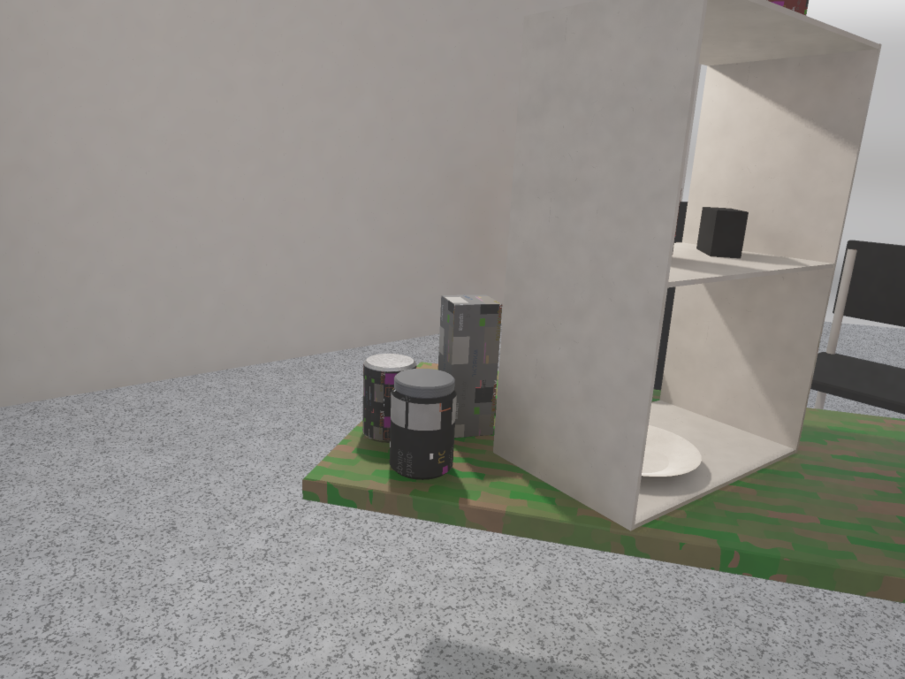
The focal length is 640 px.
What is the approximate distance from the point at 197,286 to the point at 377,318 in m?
1.051

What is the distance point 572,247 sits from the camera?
2.358ft

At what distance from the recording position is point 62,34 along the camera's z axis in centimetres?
241.8

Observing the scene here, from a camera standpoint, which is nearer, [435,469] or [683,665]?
[435,469]

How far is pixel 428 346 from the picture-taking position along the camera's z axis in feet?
12.280

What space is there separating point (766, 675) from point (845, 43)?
1253 mm

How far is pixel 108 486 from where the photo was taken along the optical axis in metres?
2.004

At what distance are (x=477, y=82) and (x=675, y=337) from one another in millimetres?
3112

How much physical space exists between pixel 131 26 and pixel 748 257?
2648 mm

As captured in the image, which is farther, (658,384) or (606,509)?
(658,384)

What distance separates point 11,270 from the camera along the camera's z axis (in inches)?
97.77

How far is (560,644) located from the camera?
143.1cm

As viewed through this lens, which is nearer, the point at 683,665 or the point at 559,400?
the point at 559,400

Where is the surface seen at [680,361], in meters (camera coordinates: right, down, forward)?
(0.378, 0.036, 1.057)

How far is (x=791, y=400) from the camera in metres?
0.920

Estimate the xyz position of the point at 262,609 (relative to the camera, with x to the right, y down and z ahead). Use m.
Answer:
(-0.446, 0.632, 1.494)

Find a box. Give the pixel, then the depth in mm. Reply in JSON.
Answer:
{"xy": [471, 358], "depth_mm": 891}

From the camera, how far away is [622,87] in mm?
641
